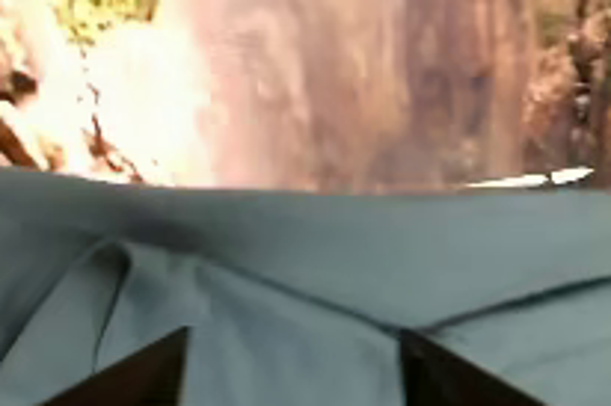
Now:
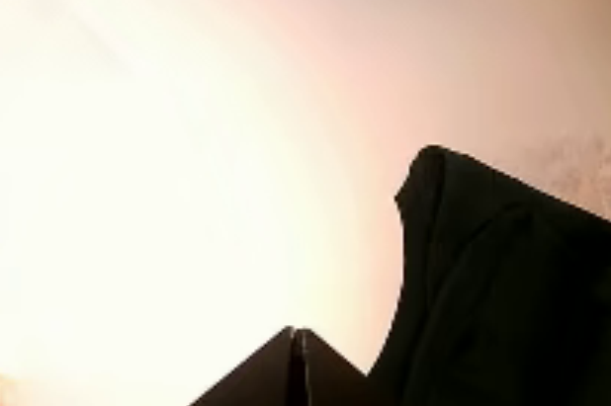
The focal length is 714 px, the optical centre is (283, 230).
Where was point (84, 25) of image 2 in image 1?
out of view
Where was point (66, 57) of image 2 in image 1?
out of view
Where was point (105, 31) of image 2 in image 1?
out of view
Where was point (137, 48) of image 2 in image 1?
out of view
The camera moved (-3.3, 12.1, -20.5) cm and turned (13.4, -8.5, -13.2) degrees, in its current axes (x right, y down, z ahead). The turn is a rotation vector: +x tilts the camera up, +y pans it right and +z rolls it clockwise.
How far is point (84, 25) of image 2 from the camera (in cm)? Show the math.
In image 1: out of view, so can't triangulate
Depth: about 42.1 cm
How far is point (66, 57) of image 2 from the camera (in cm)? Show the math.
In image 1: out of view, so can't triangulate
Depth: about 41.9 cm
